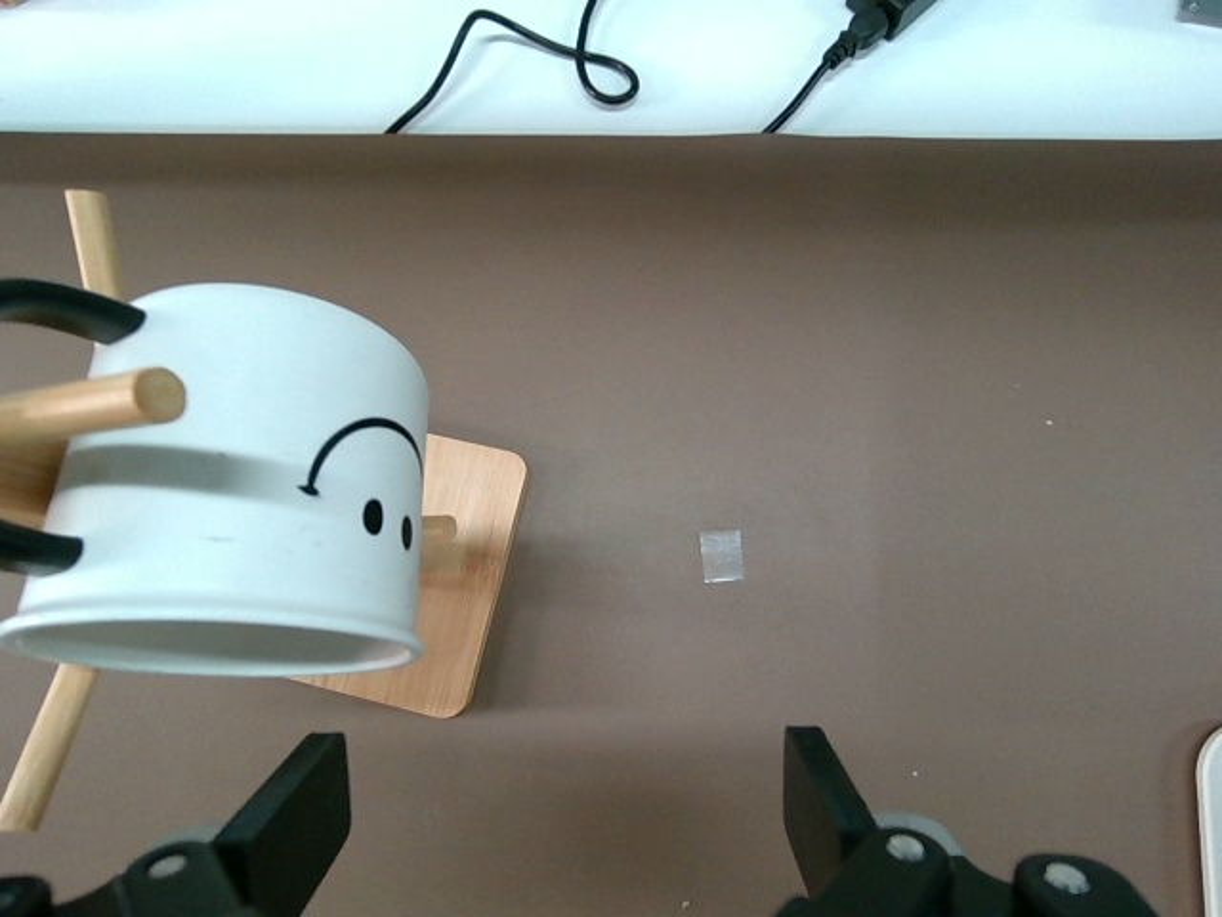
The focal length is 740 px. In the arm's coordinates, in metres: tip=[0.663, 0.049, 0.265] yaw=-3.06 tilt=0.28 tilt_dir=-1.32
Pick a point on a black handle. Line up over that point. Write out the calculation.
Black handle: at (69, 310)
Going straight down, the gripper lands at: (625, 662)
Gap right in the picture ≈ -0.106 m
Gap up in the picture ≈ 0.096 m
Picture right, in the arm's axes = (cos(yaw), sin(yaw)) = (cos(-3.06), sin(-3.06)) = (-0.997, -0.082)
Picture up, in the arm's axes = (-sin(yaw), cos(yaw)) = (0.082, -0.997)
Move = gap right * picture right + gap up * picture up = -0.106 * (-0.997, -0.082) + 0.096 * (0.082, -0.997) = (0.114, -0.087) m
Target = tip + move = (0.663, 0.049) + (0.114, -0.087) = (0.777, -0.038) m
Distance to move = sqrt(0.114^2 + (-0.087)^2) = 0.143 m
Lined up already (within 0.02 m)? 0.143 >= 0.02, so no
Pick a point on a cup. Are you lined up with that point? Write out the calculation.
Cup: at (243, 535)
Going straight down, the gripper lands at: (625, 662)
Gap right in the picture ≈ -0.068 m
Gap up in the picture ≈ 0.047 m
Picture right, in the arm's axes = (cos(yaw), sin(yaw)) = (cos(-3.06), sin(-3.06)) = (-0.997, -0.082)
Picture up, in the arm's axes = (-sin(yaw), cos(yaw)) = (0.082, -0.997)
Move = gap right * picture right + gap up * picture up = -0.068 * (-0.997, -0.082) + 0.047 * (0.082, -0.997) = (0.072, -0.041) m
Target = tip + move = (0.663, 0.049) + (0.072, -0.041) = (0.735, 0.008) m
Distance to move = sqrt(0.072^2 + (-0.041)^2) = 0.083 m
Lined up (within 0.02 m)? 0.083 >= 0.02, so no
